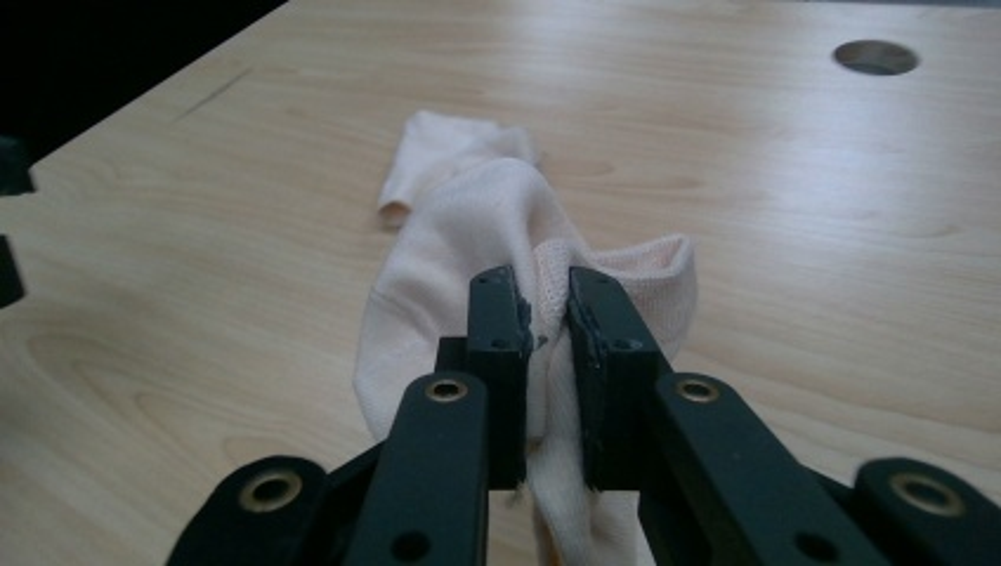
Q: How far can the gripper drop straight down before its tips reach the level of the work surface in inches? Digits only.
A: 4.0
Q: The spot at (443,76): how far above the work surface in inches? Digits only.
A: 0.0
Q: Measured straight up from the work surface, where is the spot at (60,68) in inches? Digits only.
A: 0.8
